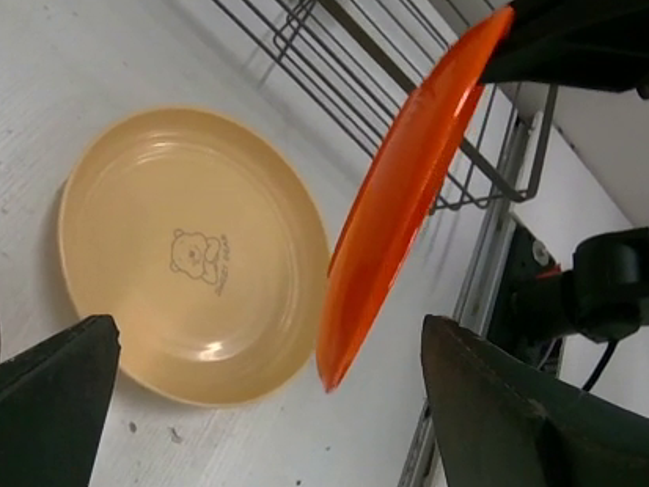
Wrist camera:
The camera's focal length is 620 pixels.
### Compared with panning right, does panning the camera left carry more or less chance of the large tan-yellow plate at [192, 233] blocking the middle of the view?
More.

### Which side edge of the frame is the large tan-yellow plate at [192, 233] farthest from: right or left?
Right.

